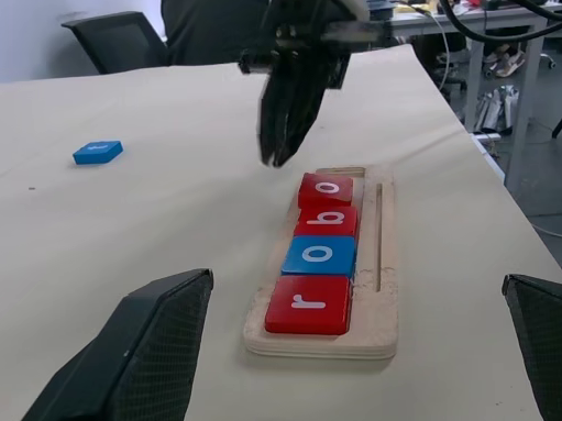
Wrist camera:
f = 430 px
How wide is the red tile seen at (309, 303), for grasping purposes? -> Approximately 0.032 m.
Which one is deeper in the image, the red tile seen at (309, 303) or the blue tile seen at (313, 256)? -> The blue tile.
